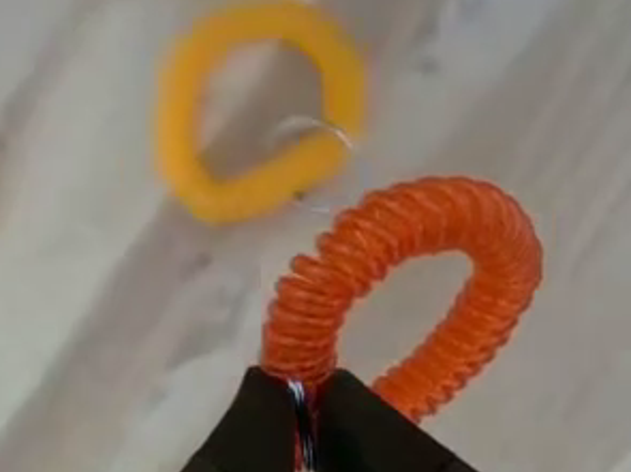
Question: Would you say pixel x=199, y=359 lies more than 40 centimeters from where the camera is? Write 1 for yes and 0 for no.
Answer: 0

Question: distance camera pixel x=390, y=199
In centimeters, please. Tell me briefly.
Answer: Somewhere near 9.9 centimeters.

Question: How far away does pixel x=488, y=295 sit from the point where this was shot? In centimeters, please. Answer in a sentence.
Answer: I'd estimate 11.1 centimeters.

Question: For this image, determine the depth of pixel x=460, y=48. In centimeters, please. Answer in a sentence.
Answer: I'd say 16.9 centimeters.

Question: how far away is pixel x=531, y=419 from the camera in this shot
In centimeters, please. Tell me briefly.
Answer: Maybe 18.9 centimeters.

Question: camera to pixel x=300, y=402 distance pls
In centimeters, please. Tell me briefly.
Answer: Roughly 9.3 centimeters from the viewpoint.

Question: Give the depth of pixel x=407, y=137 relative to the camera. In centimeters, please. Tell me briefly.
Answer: Depth: 17.3 centimeters.

